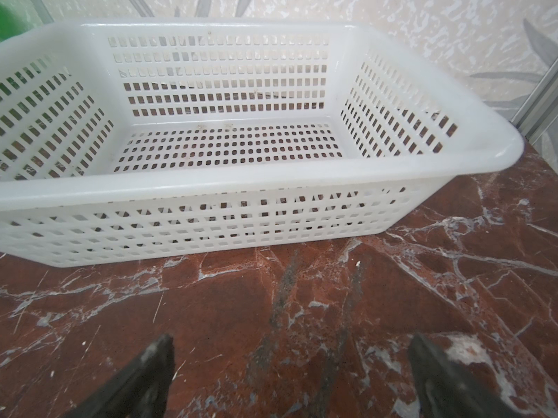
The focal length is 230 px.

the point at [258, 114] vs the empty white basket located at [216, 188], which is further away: the point at [258, 114]
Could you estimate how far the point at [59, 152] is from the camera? 22.0 centimetres
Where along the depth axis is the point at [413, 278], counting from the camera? 18.6 centimetres
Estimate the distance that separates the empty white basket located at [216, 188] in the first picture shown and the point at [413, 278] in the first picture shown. 17.1 centimetres
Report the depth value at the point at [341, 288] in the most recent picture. 18.2 centimetres
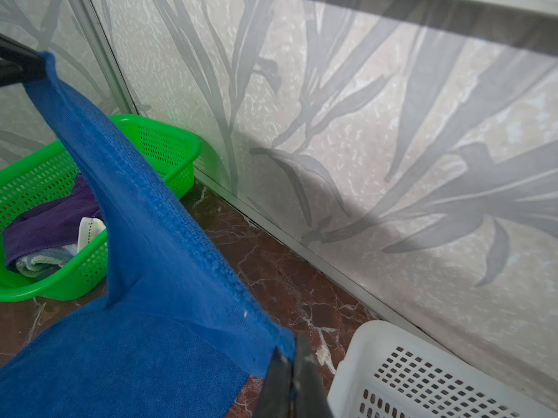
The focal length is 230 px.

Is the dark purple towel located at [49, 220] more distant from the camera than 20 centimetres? yes
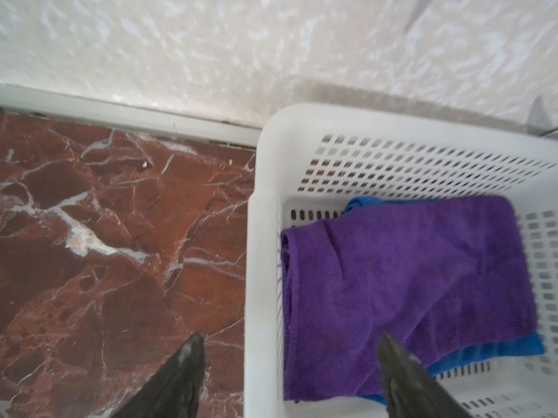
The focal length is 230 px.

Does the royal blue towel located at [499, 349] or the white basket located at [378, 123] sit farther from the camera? the royal blue towel
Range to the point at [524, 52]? 17.7 centimetres
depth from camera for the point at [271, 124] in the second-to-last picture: 37.0 centimetres
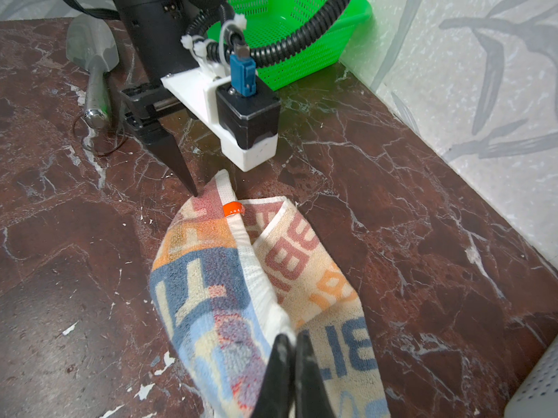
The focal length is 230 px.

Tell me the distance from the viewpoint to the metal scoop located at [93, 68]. 36.2 centimetres
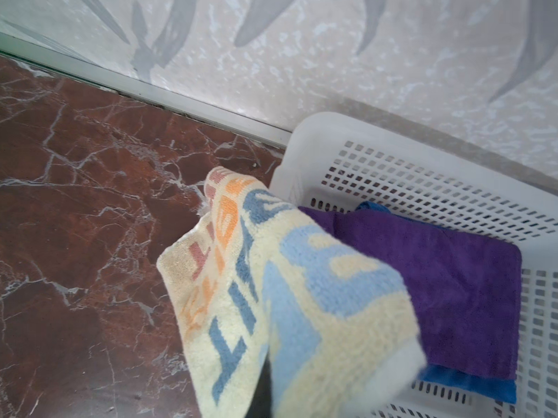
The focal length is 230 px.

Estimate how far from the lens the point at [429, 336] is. 25.6 centimetres
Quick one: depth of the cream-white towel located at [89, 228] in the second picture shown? 39.9 centimetres
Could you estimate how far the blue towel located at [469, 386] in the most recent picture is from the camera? 25.7 centimetres
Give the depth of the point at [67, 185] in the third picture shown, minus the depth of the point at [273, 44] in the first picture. -6.8 centimetres
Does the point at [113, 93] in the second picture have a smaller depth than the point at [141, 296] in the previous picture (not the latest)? no
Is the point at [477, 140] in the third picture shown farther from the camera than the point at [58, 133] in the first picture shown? no
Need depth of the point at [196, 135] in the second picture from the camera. 53.9 centimetres
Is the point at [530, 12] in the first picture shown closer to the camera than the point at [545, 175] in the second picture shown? no
